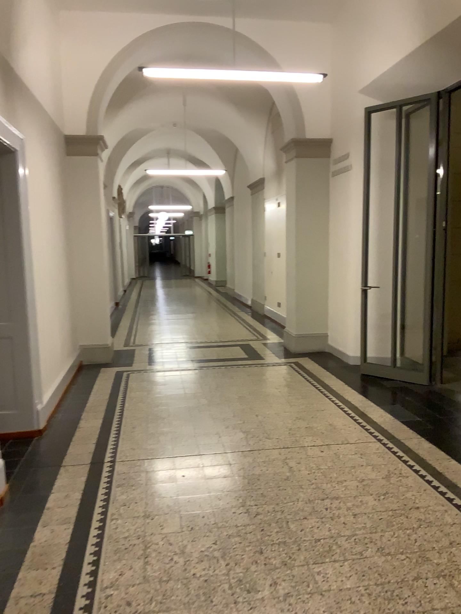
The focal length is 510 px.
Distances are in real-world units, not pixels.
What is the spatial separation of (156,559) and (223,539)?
37cm

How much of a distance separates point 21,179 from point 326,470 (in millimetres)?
3208

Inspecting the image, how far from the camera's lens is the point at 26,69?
4355 mm

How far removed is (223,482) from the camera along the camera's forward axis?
3.36 m

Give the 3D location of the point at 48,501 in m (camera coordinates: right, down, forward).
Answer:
(-1.11, 1.23, 3.11)

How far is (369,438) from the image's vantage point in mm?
4043

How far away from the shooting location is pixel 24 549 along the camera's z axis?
2633 millimetres

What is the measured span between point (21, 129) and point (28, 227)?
2.56 feet

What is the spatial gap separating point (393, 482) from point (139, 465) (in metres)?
1.75

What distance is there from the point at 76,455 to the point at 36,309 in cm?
169

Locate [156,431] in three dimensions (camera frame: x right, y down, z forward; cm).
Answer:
(-62, 111, 429)

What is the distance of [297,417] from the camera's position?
15.1 ft

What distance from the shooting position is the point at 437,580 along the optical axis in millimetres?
2365

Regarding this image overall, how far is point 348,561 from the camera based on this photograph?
8.28 feet

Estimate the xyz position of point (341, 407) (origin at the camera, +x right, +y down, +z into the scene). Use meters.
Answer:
(1.06, 1.02, 4.82)

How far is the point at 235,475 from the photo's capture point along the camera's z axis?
136 inches

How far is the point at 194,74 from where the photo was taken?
13.6 feet
